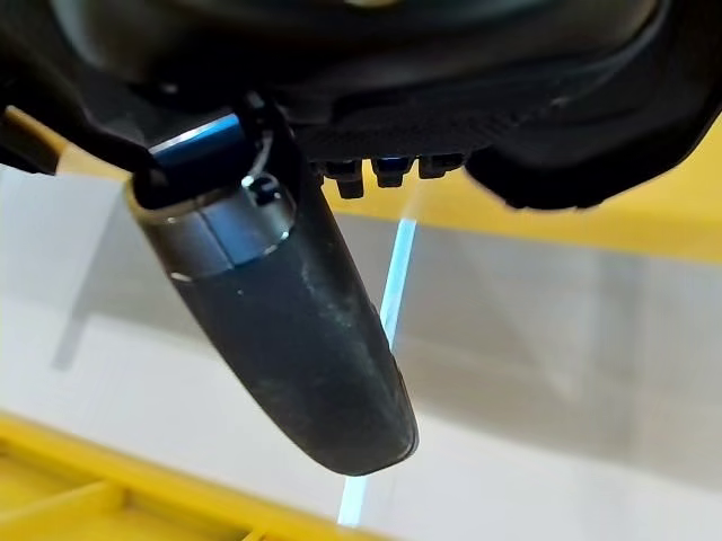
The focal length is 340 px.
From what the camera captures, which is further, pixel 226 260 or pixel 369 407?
pixel 369 407

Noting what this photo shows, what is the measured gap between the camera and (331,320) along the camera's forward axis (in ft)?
0.20

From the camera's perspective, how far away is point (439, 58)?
1.99 inches

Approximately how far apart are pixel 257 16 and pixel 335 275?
0.04m

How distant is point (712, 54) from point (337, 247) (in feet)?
0.25

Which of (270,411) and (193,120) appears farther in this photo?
(270,411)

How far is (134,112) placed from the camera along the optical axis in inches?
2.06

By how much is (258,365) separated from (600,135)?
88mm

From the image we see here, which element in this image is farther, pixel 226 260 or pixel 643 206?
pixel 643 206

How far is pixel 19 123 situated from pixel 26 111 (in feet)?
0.48

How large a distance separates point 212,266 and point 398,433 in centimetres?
7.1

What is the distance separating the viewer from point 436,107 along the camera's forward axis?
5.8 cm

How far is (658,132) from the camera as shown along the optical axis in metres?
0.07

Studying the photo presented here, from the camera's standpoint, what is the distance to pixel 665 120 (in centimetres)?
7.2

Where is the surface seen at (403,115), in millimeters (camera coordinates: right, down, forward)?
(8, -30, 61)

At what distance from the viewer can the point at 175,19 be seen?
1.83 inches

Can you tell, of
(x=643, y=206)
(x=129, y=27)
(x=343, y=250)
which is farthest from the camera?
(x=643, y=206)

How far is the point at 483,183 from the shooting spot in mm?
108

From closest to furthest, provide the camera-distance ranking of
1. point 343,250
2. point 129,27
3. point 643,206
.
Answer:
1. point 129,27
2. point 343,250
3. point 643,206

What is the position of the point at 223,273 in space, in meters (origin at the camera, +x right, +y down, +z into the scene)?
(-0.022, -0.001, 0.055)

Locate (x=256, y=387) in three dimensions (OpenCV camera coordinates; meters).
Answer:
(-0.022, 0.022, 0.071)

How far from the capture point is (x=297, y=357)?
6.5 cm

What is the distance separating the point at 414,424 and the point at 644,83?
0.323 ft
